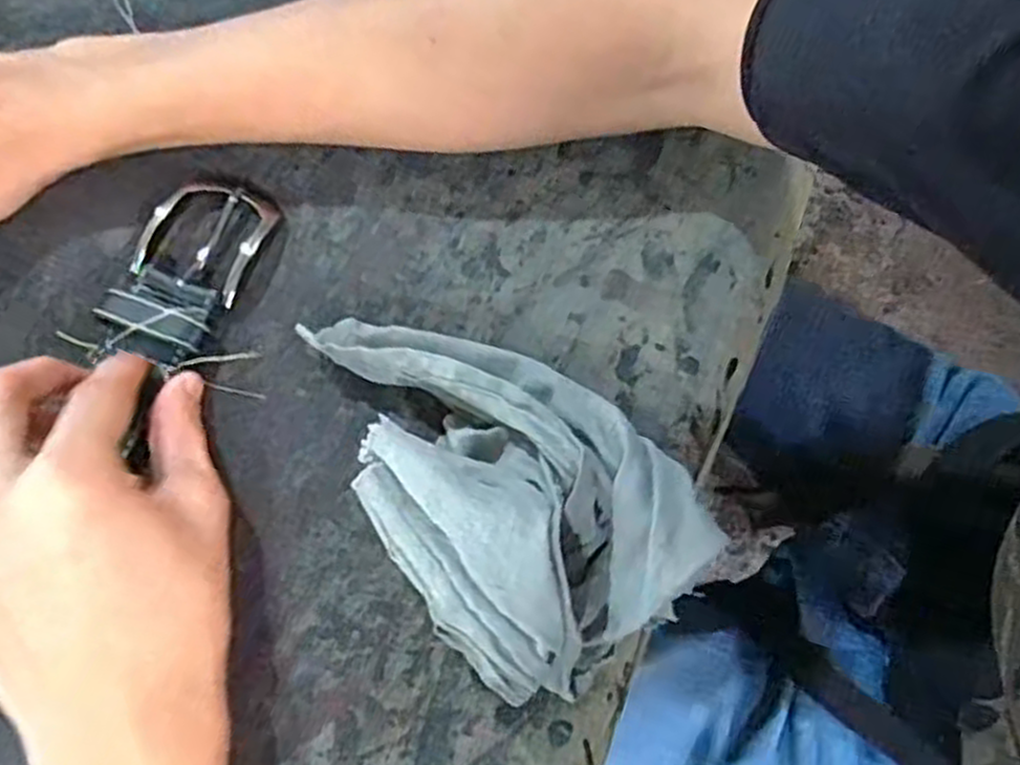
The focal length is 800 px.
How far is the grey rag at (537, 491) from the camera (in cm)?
27.7
